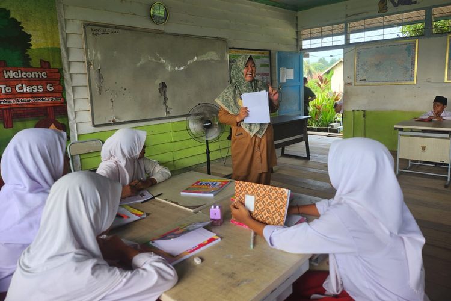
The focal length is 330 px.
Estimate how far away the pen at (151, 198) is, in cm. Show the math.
Edge pixels: (141, 203), (162, 193)
True size across the view ≈ 15.1 cm
Apparent size = √((162 − 141)² + (203 − 193)²) = 23 px
Distance = focal length × true size / apparent size = 330 × 15.1 / 23 = 216.7 cm
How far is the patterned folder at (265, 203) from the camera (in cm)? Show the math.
Edge pixels: (233, 199), (288, 207)
True size across the view ≈ 25.5 cm
Apparent size = √((288 − 233)² + (207 − 199)²) = 56 px
Distance = focal length × true size / apparent size = 330 × 25.5 / 56 = 150.3 cm
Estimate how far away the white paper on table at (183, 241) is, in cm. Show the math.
Edge pixels: (157, 249), (215, 233)
True size across the view ≈ 26.1 cm
Apparent size = √((215 − 157)² + (249 − 233)²) = 60 px
Distance = focal length × true size / apparent size = 330 × 26.1 / 60 = 143.6 cm
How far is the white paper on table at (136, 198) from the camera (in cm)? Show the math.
Edge pixels: (120, 205), (150, 192)
True size across the view ≈ 20.6 cm
Apparent size = √((150 − 120)² + (205 − 192)²) = 33 px
Distance = focal length × true size / apparent size = 330 × 20.6 / 33 = 206.0 cm
